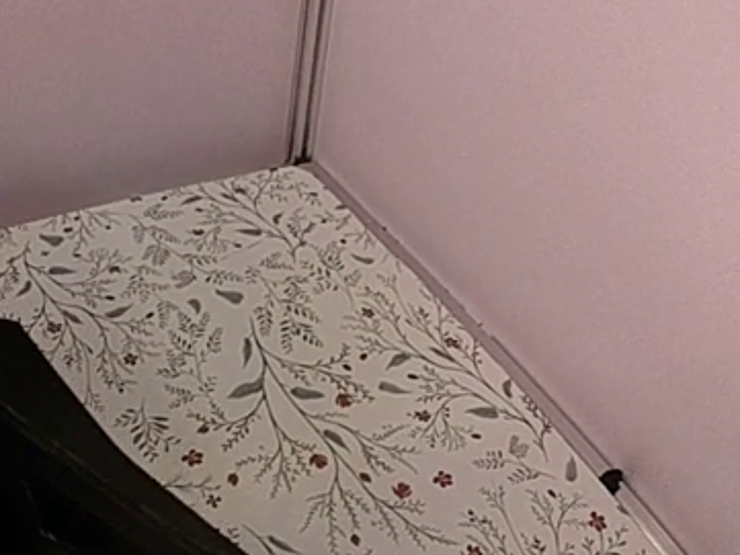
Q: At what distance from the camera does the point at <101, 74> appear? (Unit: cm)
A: 77.0 centimeters
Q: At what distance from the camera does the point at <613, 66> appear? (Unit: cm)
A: 54.9 centimeters
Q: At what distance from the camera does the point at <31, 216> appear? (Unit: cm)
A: 82.5 centimeters
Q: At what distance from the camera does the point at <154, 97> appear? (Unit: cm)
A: 83.0 centimeters
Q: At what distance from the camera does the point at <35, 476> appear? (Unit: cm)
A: 12.6 centimeters
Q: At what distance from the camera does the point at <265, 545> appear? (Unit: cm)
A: 49.6 centimeters
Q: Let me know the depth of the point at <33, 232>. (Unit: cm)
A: 74.2 centimeters
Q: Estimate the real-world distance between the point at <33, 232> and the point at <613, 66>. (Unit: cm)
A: 63.3 centimeters
